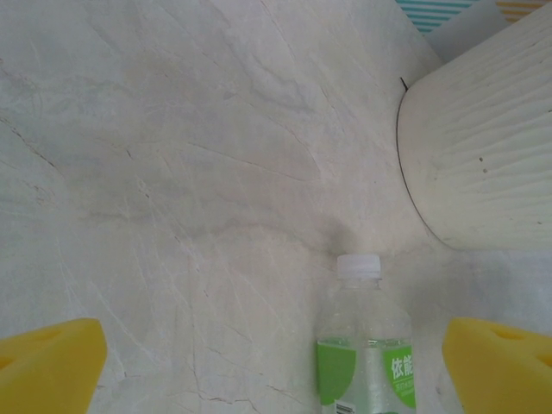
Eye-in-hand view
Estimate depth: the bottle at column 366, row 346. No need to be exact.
approximately 219 mm

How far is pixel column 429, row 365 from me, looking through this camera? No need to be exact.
approximately 332 mm

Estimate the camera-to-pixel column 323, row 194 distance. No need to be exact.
approximately 291 mm

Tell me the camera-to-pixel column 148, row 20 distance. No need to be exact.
approximately 227 mm

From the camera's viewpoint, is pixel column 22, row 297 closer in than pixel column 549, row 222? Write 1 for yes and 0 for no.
1

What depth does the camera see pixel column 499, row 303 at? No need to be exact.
approximately 437 mm

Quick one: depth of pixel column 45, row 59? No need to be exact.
approximately 188 mm

